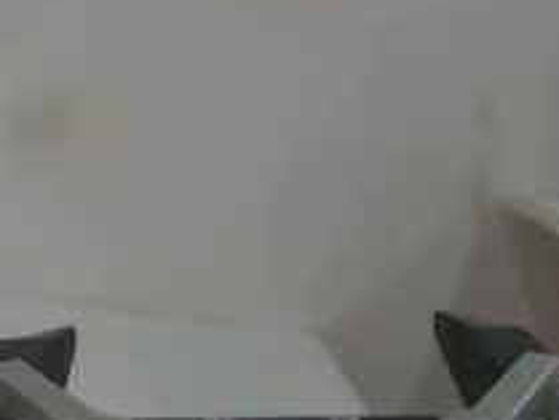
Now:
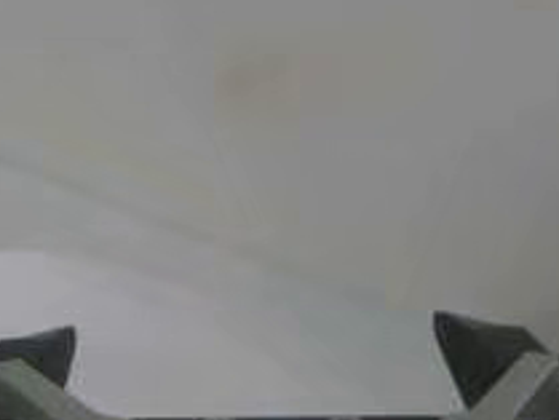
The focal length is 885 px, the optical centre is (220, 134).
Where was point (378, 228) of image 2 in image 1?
[193, 248]
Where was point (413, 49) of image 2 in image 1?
[188, 67]
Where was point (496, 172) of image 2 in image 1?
[294, 170]
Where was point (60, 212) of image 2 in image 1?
out of view
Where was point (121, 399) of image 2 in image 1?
out of view
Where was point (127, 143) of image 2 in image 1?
out of view
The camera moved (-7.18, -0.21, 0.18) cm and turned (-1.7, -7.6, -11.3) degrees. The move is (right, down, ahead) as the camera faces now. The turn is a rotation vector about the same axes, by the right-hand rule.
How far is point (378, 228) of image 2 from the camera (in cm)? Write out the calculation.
In image 1: (193, 248)
Lens distortion: small
Corrected for the turn = (193, 248) rotated by (1.7, 7.6, 11.3) degrees = (291, 226)
Shift in x = 291 - 378 = -87 px
Pixels from centre = 291 - 220 = 71 px
Depth = (focal length * move right - pixels from centre * move ahead) / shift = (885 * (-7.18) - 71 * 0.18) / (-87) = (-6354.3 - 12.78) / (-87) = -6367.08 / (-87) = 73.2 cm
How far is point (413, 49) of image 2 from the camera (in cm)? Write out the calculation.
In image 1: (188, 67)
Lens distortion: small
Corrected for the turn = (188, 67) rotated by (1.7, 7.6, 11.3) degrees = (321, 47)
Shift in x = 321 - 413 = -92 px
Pixels from centre = 321 - 220 = 101 px
Depth = (focal length * move right - pixels from centre * move ahead) / shift = (885 * (-7.18) - 101 * 0.18) / (-92) = (-6354.3 - 18.18) / (-92) = -6372.48 / (-92) = 69.3 cm
